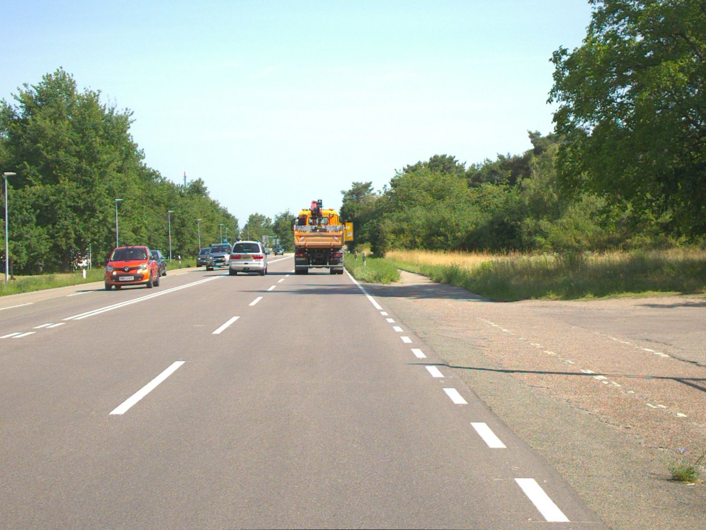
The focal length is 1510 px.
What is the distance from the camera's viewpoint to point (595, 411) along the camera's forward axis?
14325mm

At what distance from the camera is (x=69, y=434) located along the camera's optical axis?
1205cm

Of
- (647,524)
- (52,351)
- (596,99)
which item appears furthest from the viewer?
(596,99)

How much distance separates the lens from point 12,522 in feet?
27.1

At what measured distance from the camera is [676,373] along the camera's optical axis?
734 inches

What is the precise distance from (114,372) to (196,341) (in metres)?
5.30

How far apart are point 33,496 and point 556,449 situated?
4.13 metres

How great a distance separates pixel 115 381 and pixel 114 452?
559cm

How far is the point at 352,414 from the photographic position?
13.5 m

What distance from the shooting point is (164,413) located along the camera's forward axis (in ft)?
44.5

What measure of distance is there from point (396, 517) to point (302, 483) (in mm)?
1276

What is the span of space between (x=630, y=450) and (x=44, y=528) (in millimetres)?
5109

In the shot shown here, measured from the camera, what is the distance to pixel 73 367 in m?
18.3

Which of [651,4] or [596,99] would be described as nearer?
[651,4]

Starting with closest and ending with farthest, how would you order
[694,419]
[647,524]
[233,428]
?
[647,524] → [233,428] → [694,419]

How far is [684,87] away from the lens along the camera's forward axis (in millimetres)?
42124

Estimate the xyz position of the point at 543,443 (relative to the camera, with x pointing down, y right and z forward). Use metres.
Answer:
(1.37, 1.47, 11.66)

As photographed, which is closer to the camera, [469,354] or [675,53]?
[469,354]

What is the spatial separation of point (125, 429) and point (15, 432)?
87 centimetres

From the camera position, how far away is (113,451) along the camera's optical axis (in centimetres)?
1104

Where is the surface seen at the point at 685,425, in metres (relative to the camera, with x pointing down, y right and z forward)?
(1.41, 2.96, 13.48)

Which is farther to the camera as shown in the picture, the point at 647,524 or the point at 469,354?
the point at 469,354

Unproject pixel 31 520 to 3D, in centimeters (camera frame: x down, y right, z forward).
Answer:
(140, -177, 831)
